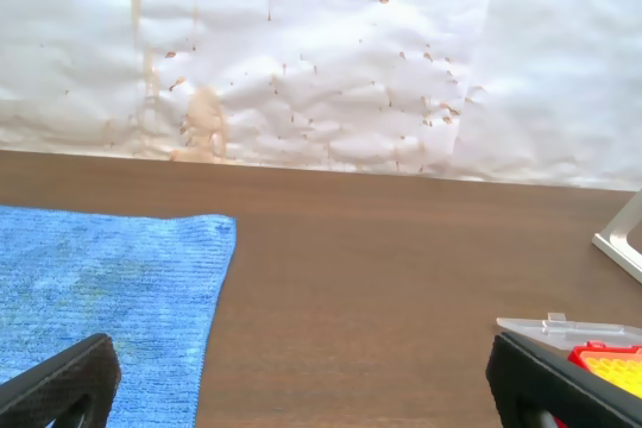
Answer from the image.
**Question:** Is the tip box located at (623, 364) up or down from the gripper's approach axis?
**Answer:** down

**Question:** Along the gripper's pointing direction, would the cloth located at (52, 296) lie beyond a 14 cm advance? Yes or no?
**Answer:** yes

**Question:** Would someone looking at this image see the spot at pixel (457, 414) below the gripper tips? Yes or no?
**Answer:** yes

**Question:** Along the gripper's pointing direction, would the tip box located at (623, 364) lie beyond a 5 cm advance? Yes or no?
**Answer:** yes

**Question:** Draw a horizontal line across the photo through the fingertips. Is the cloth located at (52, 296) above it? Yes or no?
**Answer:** yes

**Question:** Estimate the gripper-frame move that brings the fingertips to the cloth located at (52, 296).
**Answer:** left: 8.8 in, then down: 5.5 in, then forward: 7.2 in

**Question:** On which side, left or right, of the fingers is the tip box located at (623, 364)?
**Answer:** right

